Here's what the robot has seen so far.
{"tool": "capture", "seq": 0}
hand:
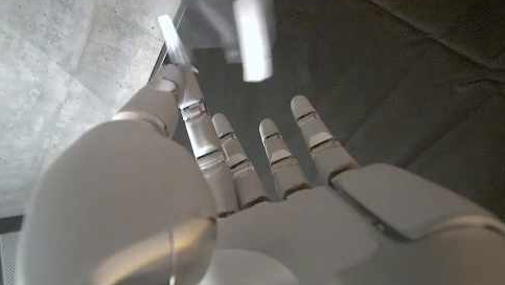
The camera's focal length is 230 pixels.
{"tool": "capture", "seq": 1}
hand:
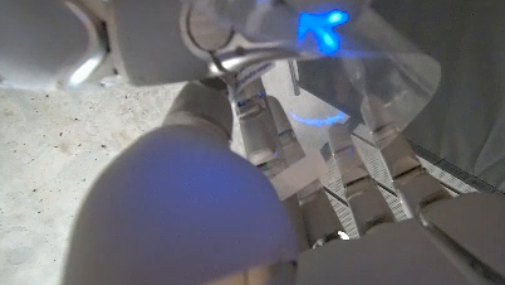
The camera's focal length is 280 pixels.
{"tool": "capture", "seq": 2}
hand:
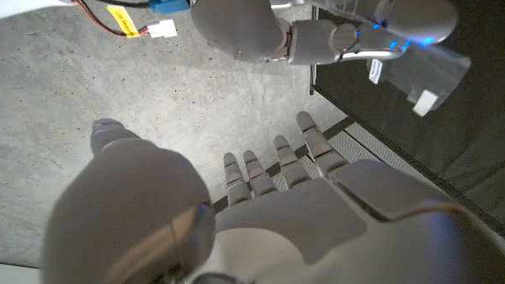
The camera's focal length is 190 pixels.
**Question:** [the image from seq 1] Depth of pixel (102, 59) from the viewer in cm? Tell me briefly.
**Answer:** 9.1 centimetres, roughly.

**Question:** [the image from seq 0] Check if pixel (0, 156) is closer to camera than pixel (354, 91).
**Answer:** No

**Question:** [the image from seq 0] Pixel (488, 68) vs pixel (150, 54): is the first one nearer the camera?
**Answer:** Yes

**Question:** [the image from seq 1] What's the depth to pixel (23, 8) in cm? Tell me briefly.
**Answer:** Maybe 8.5 centimetres.

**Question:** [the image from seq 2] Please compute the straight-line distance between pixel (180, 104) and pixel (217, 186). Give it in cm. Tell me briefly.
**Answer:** Around 68.2 centimetres, point to point.

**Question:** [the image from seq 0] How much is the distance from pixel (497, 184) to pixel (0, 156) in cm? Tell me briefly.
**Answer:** They're about 139.6 centimetres apart.

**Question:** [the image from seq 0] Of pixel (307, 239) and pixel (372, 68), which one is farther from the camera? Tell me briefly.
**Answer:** That would be pixel (372, 68).

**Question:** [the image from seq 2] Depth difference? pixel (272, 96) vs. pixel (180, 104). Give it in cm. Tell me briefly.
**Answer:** Just about 25.2 centimetres.

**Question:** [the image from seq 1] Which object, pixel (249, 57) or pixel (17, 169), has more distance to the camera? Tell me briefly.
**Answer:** Pixel (17, 169) is more distant.

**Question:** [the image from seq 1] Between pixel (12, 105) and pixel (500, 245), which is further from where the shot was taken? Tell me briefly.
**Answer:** My answer is pixel (12, 105).

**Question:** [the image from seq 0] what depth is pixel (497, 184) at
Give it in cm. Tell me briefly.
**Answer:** The depth is 36.5 centimetres.

